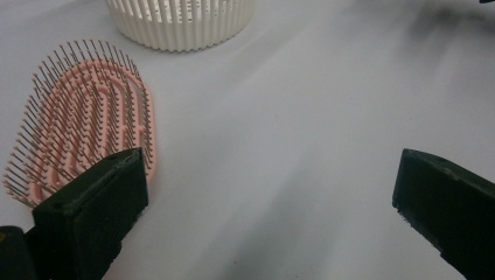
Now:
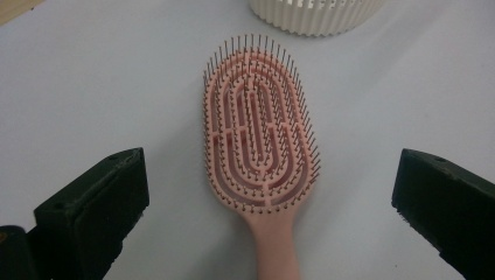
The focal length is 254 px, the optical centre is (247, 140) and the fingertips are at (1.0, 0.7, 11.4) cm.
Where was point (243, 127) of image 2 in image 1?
[79, 131]
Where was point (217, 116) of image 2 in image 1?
[53, 121]
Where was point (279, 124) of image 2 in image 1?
[121, 126]
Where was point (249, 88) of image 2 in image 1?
[93, 93]
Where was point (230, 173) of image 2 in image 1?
[50, 177]
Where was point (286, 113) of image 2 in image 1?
[130, 116]
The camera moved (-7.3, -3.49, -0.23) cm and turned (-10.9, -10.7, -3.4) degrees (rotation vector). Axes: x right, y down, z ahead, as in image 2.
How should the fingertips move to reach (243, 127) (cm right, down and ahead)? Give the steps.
Match in image 1: (79, 131)
Lens distortion: small
Corrected for the turn = (79, 131) rotated by (10.9, 10.7, 3.4) degrees = (139, 77)
Shift in x = 139 - 243 = -104 px
Pixels from centre = 139 - 247 = -108 px
Depth = (focal length * move right - pixels from centre * move ahead) / shift = (254 * (-7.3) - (-108) * (-0.23)) / (-104) = (-1854.2 - 24.84) / (-104) = -1879.04 / (-104) = 18.1 cm
Right of the camera = (x - centre x) * depth / focal length = (243 - 247) * 18.1 / 254 = -0.3 cm
Down from the camera = (y - centre y) * depth / focal length = (127 - 140) * 18.1 / 254 = -0.9 cm
Offset = (right, down, depth) - fingertips = (-0.3, -0.9, 18.1) - (1.0, 0.7, 11.4) = (-1.3, -1.6, 6.7) cm
If I closed now, would that point be between the fingertips? no
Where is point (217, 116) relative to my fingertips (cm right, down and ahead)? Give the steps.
Match in image 1: (53, 121)
Lens distortion: small
Corrected for the turn = (53, 121) rotated by (10.9, 10.7, 3.4) degrees = (117, 67)
Shift in x = 117 - 217 = -100 px
Pixels from centre = 117 - 247 = -130 px
Depth = (focal length * move right - pixels from centre * move ahead) / shift = (254 * (-7.3) - (-130) * (-0.23)) / (-100) = (-1854.2 - 29.9) / (-100) = -1884.1 / (-100) = 18.8 cm
Right of the camera = (x - centre x) * depth / focal length = (217 - 247) * 18.8 / 254 = -2.2 cm
Down from the camera = (y - centre y) * depth / focal length = (116 - 140) * 18.8 / 254 = -1.8 cm
Offset = (right, down, depth) - fingertips = (-2.2, -1.8, 18.8) - (1.0, 0.7, 11.4) = (-3.2, -2.5, 7.4) cm
If I closed now, would that point be between the fingertips? no
